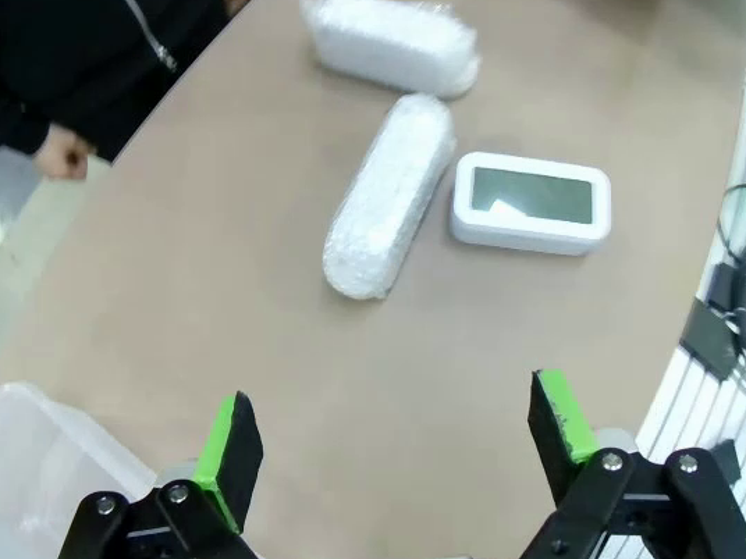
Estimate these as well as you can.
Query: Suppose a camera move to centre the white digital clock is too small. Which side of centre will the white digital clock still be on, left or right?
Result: Right
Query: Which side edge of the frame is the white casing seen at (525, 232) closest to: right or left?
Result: Right
